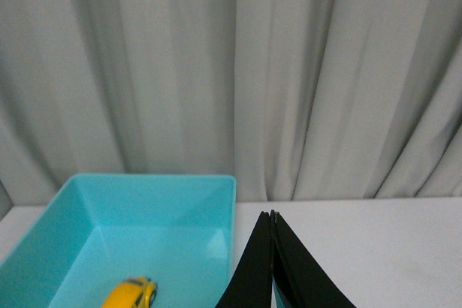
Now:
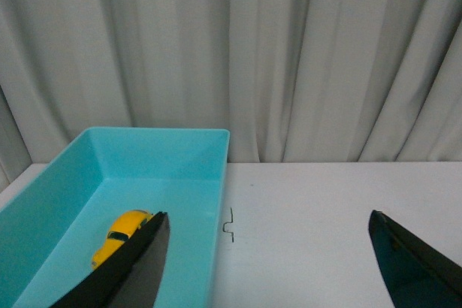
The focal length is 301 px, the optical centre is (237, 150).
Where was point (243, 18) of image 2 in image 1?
[252, 52]
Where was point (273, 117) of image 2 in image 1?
[284, 155]
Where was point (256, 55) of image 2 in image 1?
[266, 91]
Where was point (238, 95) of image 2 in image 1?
[245, 134]
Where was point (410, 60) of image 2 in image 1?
[442, 94]
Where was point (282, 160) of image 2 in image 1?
[292, 198]
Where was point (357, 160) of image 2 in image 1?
[375, 196]
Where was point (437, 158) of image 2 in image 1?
[461, 193]
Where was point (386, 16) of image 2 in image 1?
[416, 46]
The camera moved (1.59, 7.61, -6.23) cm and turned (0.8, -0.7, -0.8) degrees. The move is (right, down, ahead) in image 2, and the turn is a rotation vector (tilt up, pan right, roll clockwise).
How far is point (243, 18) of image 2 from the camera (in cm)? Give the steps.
In image 1: (252, 52)
Lens distortion: small
With the camera's turn undone = (252, 52) rotated by (-0.8, 0.7, 0.8) degrees = (257, 57)
Disparity in y = 57 − 18 = 39 px
Pixels from centre = 57 − 150 = -93 px
Depth = (focal length × move down − pixels from centre × move ahead) ÷ disparity = (301 × 7.61 − (-93) × (-6.23)) ÷ 39 = (2290.61 − 579.39) ÷ 39 = 1711.22 ÷ 39 = 43.9 cm
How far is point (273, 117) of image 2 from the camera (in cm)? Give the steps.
In image 1: (284, 155)
Lens distortion: small
With the camera's turn undone = (284, 155) rotated by (-0.8, 0.7, 0.8) degrees = (288, 160)
Disparity in y = 160 − 117 = 43 px
Pixels from centre = 160 − 150 = 10 px
Depth = (focal length × move down − pixels from centre × move ahead) ÷ disparity = (301 × 7.61 − 10 × (-6.23)) ÷ 43 = (2290.61 − (-62.3)) ÷ 43 = 2352.91 ÷ 43 = 54.7 cm
